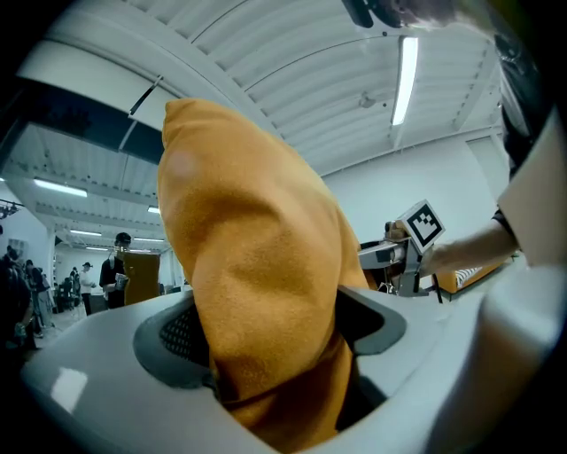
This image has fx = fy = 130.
In camera coordinates, pixel [322, 177] has a depth of 2.67 m.
Of pixel [366, 208] and pixel [295, 105], the more distant from the viewpoint is pixel [366, 208].
The range from the camera to pixel [272, 122] is 1.48 m.
Pixel [313, 161] and pixel [352, 129] are 0.94 m apart.
The distance from the camera to pixel [352, 129] comes out to 1.68 m.
The distance from the camera to pixel [313, 161] is 2.44 m.
Straight-line distance, pixel [272, 122] to pixel [322, 177]: 1.58 m.
